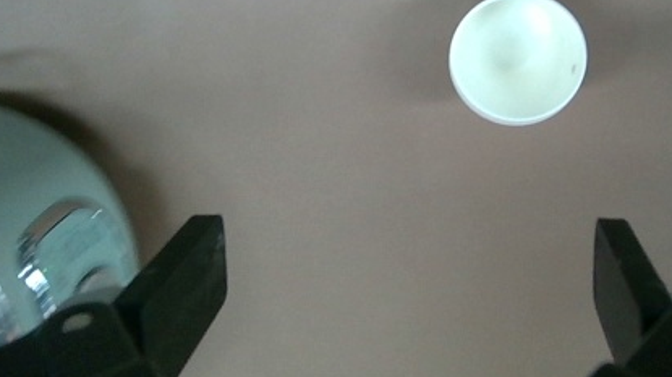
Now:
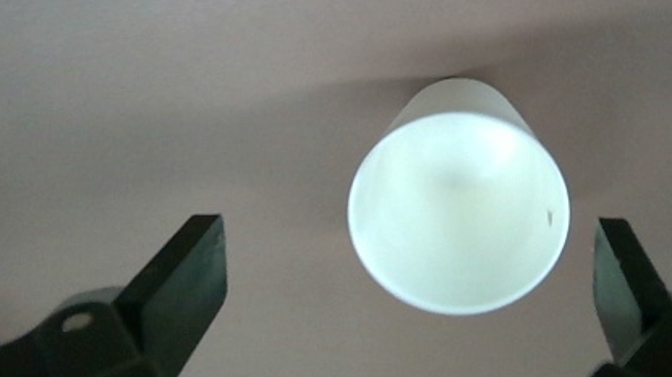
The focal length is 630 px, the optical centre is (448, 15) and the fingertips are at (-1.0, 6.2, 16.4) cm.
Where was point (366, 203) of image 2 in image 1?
[458, 48]
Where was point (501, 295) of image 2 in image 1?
[537, 113]
